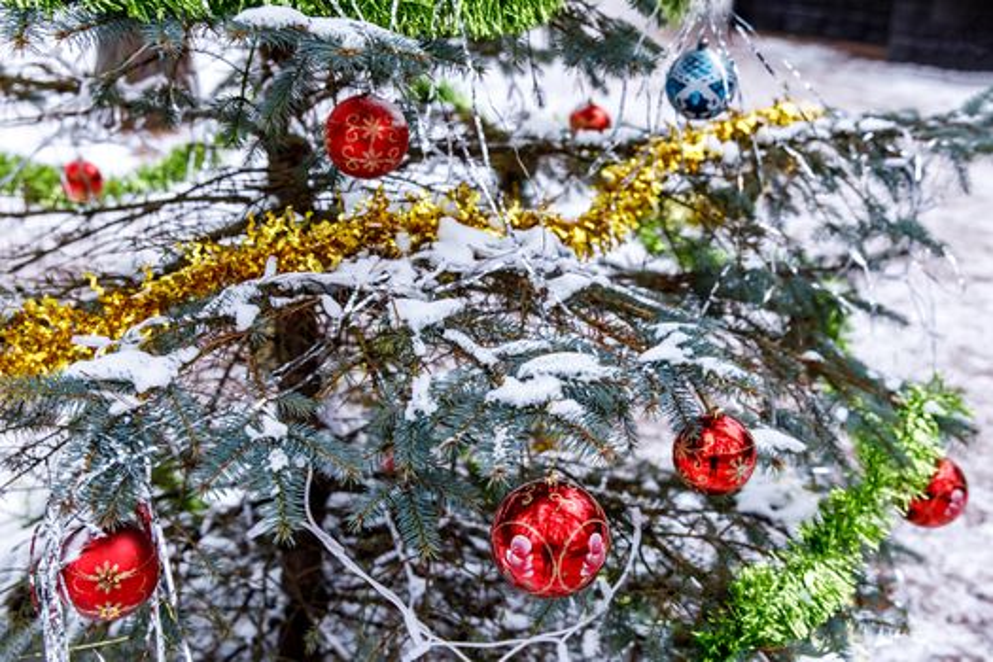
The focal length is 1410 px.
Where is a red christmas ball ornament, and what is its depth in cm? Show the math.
Position in the image: (549, 538)
Endpoints: (494, 522), (608, 553)
Size in pixels = sqrt((608 - 494)^2 + (553 - 522)^2) = 118 px
Real size ≈ 8.3 cm
Depth = focal length * real size / size in pixels = 1410 * 8.3 / 118 = 99.2 cm
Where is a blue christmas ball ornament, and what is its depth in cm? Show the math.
Position in the image: (702, 84)
Endpoints: (681, 114), (719, 53)
Size in pixels = sqrt((719 - 681)^2 + (114 - 53)^2) = 72 px
Real size ≈ 7.2 cm
Depth = focal length * real size / size in pixels = 1410 * 7.2 / 72 = 141.0 cm
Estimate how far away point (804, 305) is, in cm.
162.9
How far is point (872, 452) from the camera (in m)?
1.318
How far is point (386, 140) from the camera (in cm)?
110.0
